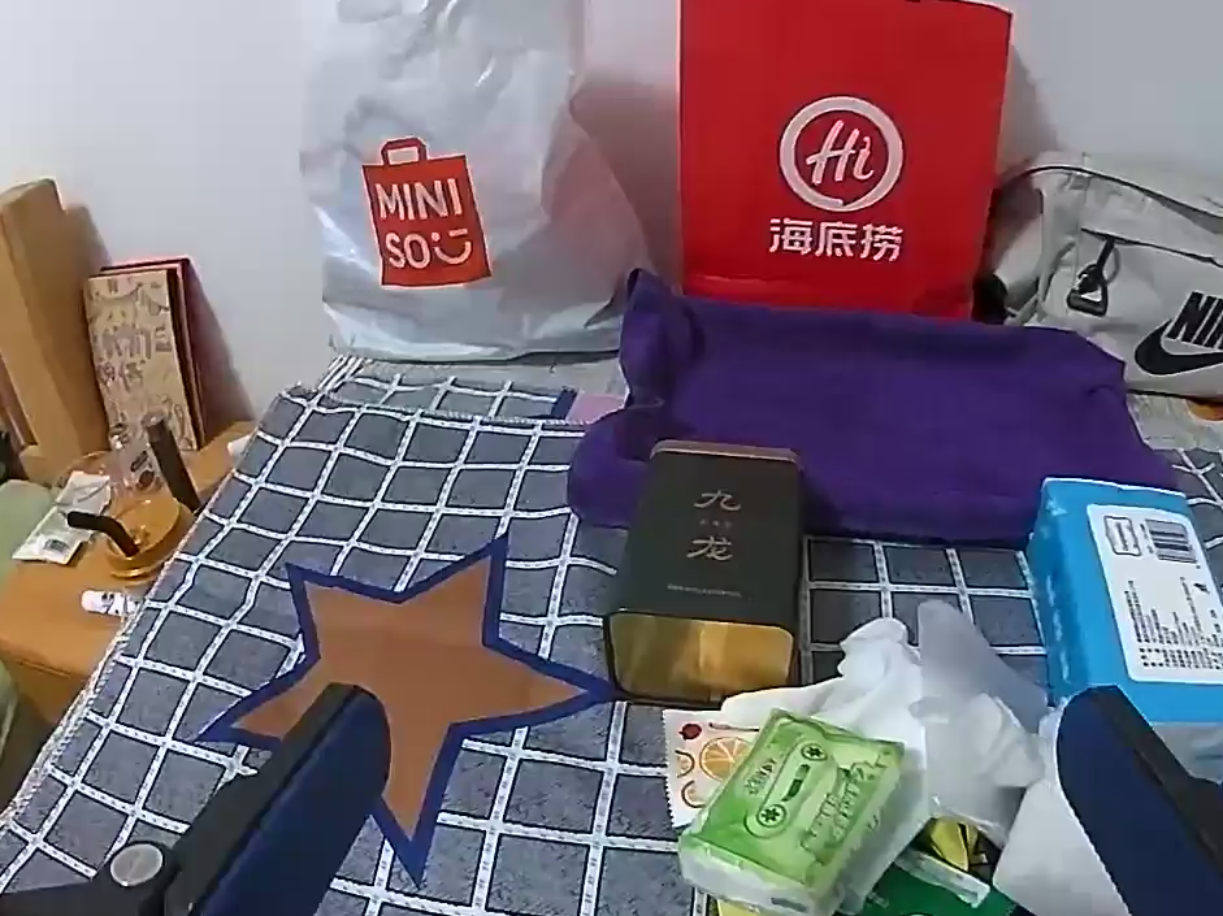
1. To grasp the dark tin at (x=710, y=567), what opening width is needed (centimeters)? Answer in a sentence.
In reality, the dark tin at (x=710, y=567) is 7.7 cm wide.
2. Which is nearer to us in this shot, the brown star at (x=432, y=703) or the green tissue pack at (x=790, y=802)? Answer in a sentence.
Of the brown star at (x=432, y=703) and the green tissue pack at (x=790, y=802), the one in front from the camera's view is the green tissue pack.
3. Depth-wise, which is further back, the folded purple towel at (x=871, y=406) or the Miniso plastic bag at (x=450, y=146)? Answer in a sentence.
Between the folded purple towel at (x=871, y=406) and the Miniso plastic bag at (x=450, y=146), the one lying at greater depth is the folded purple towel.
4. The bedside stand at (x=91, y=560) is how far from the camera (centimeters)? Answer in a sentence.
Seen from the camera, the bedside stand at (x=91, y=560) lies at a depth of 59.9 cm.
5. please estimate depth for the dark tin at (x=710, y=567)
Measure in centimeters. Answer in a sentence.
The estimated depth of the dark tin at (x=710, y=567) from the camera is 33.6 cm.
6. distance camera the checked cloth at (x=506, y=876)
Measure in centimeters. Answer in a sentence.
The range from the camera to the checked cloth at (x=506, y=876) is 27.6 cm.
